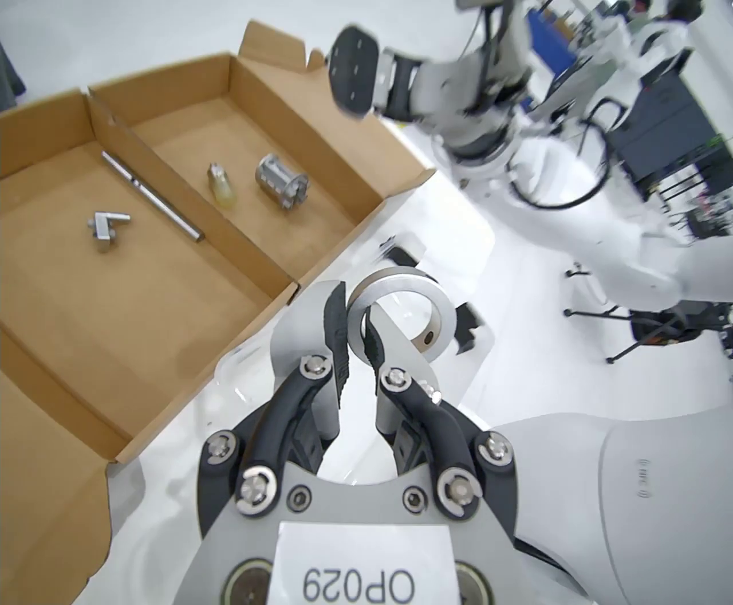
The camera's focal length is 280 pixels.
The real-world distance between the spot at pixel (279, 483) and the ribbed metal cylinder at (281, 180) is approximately 38.2cm.
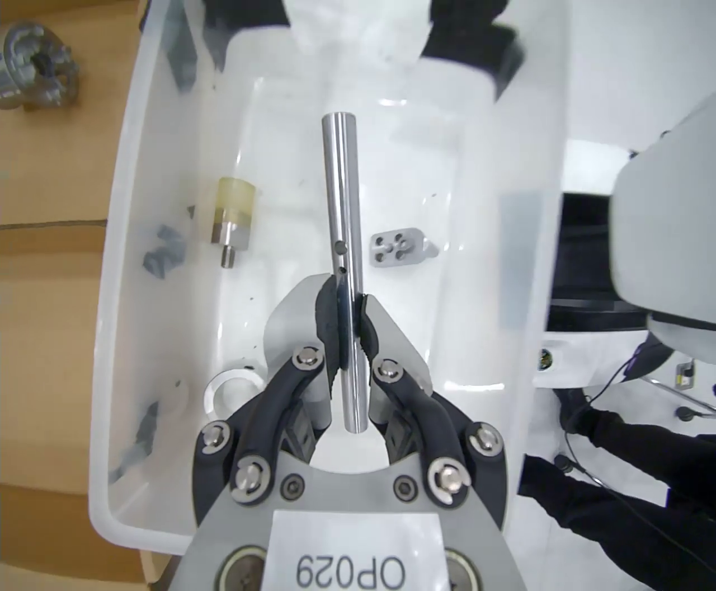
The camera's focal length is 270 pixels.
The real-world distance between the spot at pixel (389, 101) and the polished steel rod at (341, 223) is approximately 15.4cm.
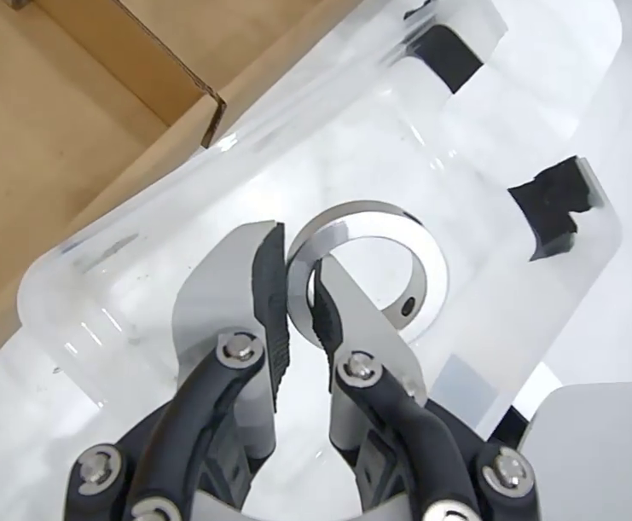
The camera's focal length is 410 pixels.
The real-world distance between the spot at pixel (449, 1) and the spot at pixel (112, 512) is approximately 27.7cm.
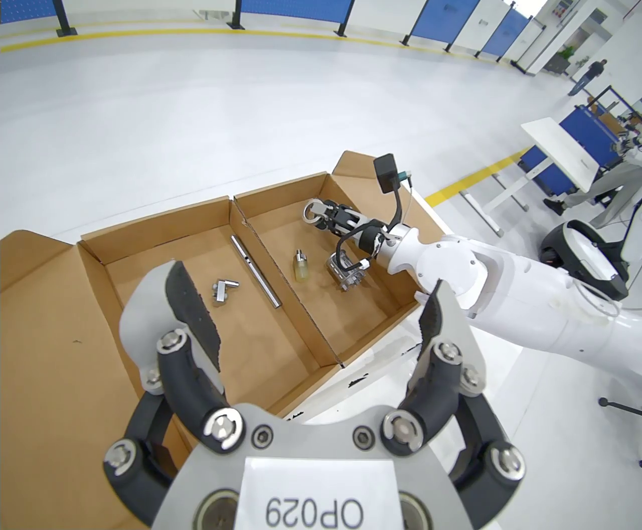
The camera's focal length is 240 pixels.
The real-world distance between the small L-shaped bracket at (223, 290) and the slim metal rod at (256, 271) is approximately 6.4cm.
